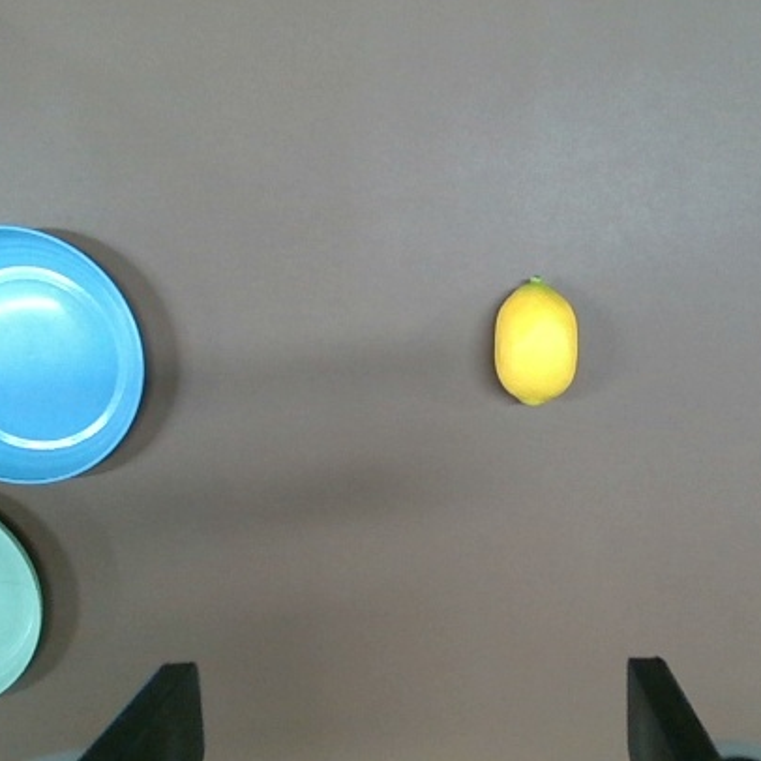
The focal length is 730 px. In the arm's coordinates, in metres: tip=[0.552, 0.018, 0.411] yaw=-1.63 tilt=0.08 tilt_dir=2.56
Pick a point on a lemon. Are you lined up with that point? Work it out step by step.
Lemon: pixel (537, 319)
Spot straight below the gripper: (464, 387)
Gap right in the picture ≈ 0.051 m
Gap up in the picture ≈ 0.056 m
Picture right, in the arm's axes = (cos(yaw), sin(yaw)) = (cos(-1.63), sin(-1.63)) = (-0.059, -0.998)
Picture up, in the arm's axes = (-sin(yaw), cos(yaw)) = (0.998, -0.059)
Move = gap right × picture right + gap up × picture up = 0.051 × (-0.059, -0.998) + 0.056 × (0.998, -0.059) = (0.053, -0.054) m
Target = tip + move = (0.552, 0.018) + (0.053, -0.054) = (0.605, -0.036) m
Length of the move = √(0.053² + (-0.054)²) = 0.076 m
Lined up (within 0.02 m)? 0.076 ≥ 0.02, so no
